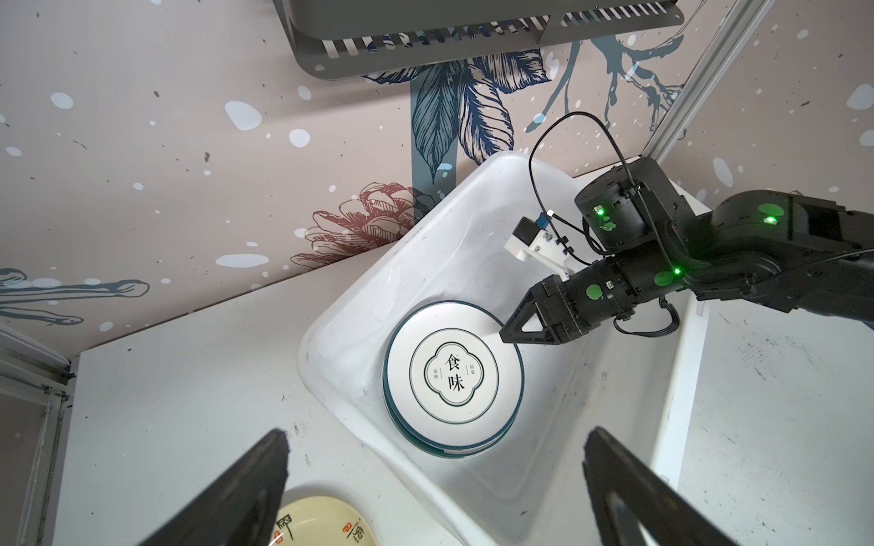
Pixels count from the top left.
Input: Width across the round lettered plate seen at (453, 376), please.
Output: The round lettered plate seen at (453, 376): about 18.2cm.
